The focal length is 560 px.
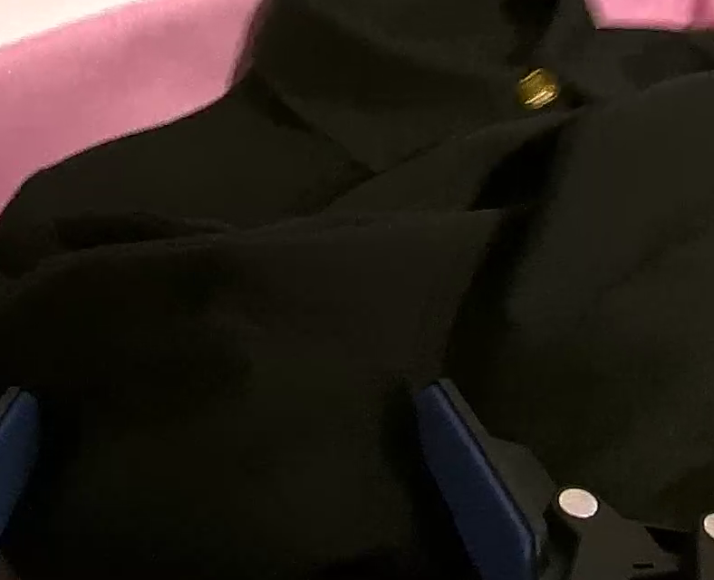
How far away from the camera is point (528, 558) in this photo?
0.247 feet

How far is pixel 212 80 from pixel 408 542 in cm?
21.1

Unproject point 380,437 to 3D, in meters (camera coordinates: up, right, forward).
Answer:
(-0.031, 0.006, 0.115)

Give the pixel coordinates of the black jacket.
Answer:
[315, 273]

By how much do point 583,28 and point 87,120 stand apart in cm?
24.9

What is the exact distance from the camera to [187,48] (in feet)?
0.738

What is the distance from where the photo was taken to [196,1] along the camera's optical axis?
0.224 m

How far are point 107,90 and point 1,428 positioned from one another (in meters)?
0.181

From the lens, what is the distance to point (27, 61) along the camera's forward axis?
20.1 centimetres

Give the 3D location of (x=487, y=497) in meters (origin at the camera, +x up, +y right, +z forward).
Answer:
(-0.036, 0.024, 0.090)

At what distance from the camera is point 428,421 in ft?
0.370

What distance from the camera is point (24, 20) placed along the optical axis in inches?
7.67

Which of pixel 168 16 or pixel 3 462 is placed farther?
pixel 168 16

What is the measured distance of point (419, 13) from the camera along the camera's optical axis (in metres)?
0.231

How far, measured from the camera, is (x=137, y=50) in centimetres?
21.7

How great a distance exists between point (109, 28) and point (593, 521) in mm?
254
